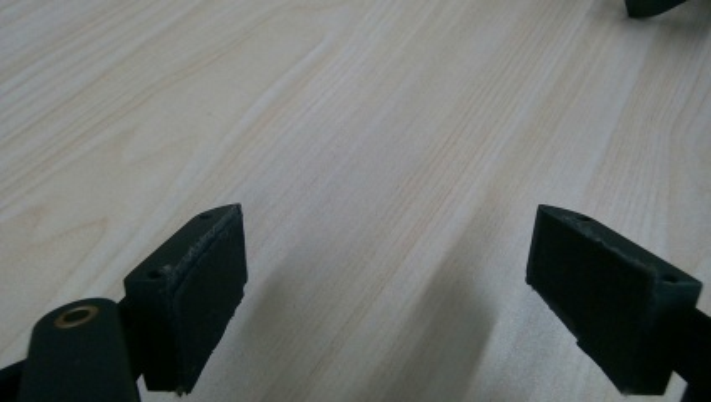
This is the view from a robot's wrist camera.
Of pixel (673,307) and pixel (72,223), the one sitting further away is pixel (72,223).
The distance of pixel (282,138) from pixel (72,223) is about 7.6 centimetres.
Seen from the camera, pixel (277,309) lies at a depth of 11.3 centimetres.
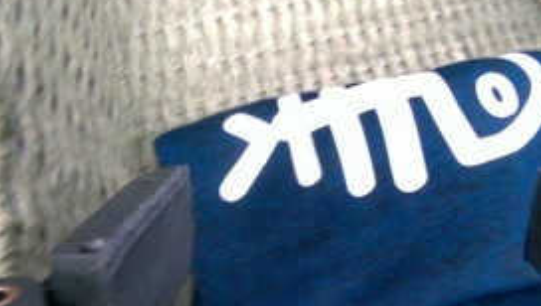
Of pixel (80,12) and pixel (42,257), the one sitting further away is pixel (80,12).
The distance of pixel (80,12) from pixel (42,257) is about 13.3 centimetres.
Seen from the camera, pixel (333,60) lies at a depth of 24.6 centimetres.
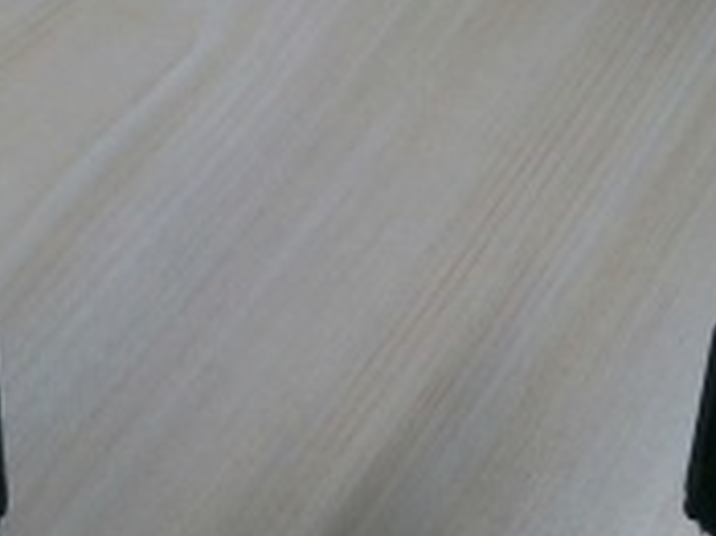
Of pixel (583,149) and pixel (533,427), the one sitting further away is pixel (583,149).
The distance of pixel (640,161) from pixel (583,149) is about 1.2 centimetres.
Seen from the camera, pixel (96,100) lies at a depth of 17.8 centimetres.
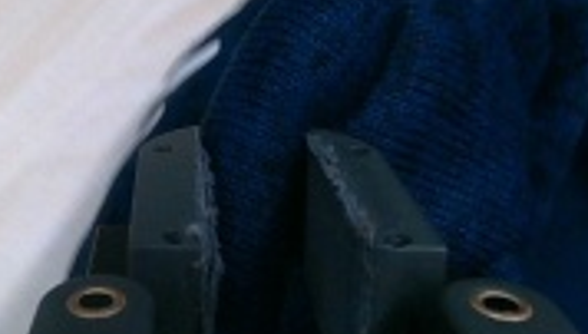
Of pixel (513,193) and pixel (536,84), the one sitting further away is pixel (536,84).
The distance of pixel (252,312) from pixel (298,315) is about 0.7 centimetres.
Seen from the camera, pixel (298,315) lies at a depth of 10.1 centimetres.
